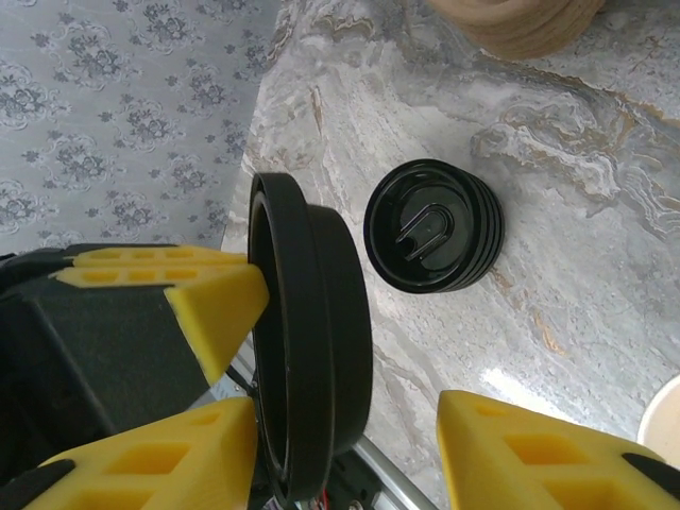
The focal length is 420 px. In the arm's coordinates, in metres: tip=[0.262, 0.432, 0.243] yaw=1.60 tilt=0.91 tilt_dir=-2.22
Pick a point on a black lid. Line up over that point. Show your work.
Black lid: pixel (432, 223)
Where the gripper would land: (357, 409)
Gap right in the image ≈ -0.091 m (measured in the arm's xy plane; from this camera angle, the point appears right of the landing spot)
Gap up in the image ≈ 0.072 m
Image right, in the arm's axes = (cos(yaw), sin(yaw)) = (cos(1.60), sin(1.60)) = (-0.029, 1.000)
Image up, in the arm's axes = (-sin(yaw), cos(yaw)) = (-1.000, -0.029)
Move = gap right * image right + gap up * image up = -0.091 * (-0.029, 1.000) + 0.072 * (-1.000, -0.029) = (-0.069, -0.093) m
Goal = tip + move = (0.262, 0.432) + (-0.069, -0.093) = (0.193, 0.339) m
Length of the move = sqrt((-0.069)^2 + (-0.093)^2) = 0.116 m
Lined up before the move (within 0.02 m)? 0.116 >= 0.02, so no
